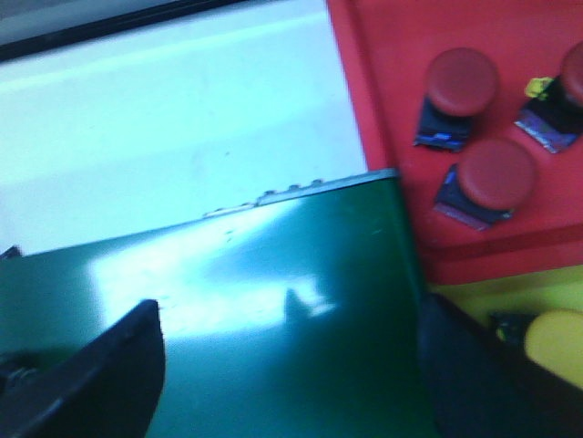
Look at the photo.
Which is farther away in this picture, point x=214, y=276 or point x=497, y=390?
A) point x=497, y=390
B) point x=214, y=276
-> B)
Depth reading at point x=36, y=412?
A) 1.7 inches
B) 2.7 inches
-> B)
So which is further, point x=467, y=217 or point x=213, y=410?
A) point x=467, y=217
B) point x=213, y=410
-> A)
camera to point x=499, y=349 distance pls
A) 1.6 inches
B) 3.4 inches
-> B)
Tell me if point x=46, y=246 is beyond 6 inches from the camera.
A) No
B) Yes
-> B)
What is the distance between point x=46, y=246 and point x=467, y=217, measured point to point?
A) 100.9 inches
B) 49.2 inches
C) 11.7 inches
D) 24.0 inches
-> C)
